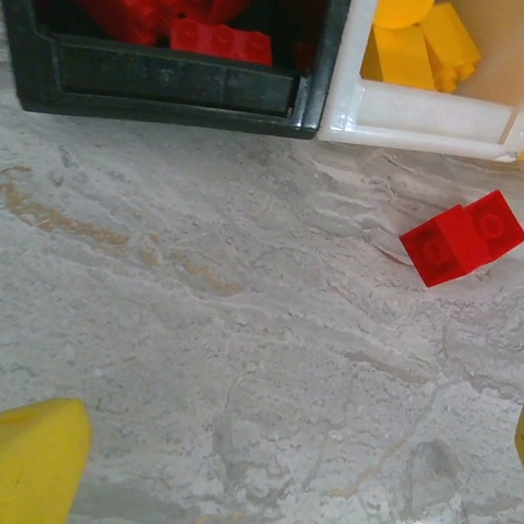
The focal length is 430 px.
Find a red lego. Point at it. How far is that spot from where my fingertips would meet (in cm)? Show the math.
Where the fingertips would meet: at (302, 423), depth ≈ 9.3 cm
Red lego: at (217, 40), depth ≈ 19.8 cm
Forward = object depth - fingertip depth = 19.8 - 9.3 = 10.5 cm
Right of the fingertips ≈ -3.8 cm
Down from the fingertips ≈ -13.8 cm
Distance = √(forward² + right² + down²) = √(10.5² + (-3.8)² + (-13.8)²) = 17.8 cm
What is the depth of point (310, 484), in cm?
18.3
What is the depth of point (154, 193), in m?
0.193
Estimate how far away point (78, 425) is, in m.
0.090
